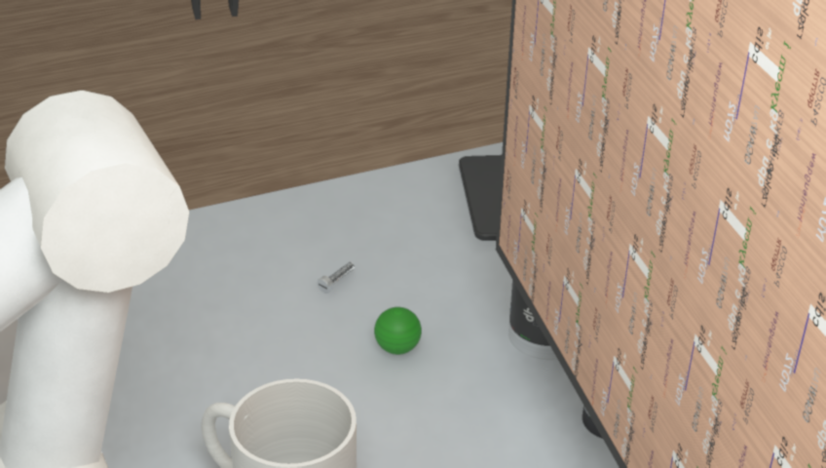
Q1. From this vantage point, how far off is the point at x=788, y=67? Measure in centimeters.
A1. The depth is 52.9 cm.

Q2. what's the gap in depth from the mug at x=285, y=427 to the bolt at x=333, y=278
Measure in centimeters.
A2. By about 21.7 cm.

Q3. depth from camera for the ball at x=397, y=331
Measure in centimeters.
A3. It's about 102.6 cm away.

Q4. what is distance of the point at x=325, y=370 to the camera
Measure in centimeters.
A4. Estimated at 103.3 cm.

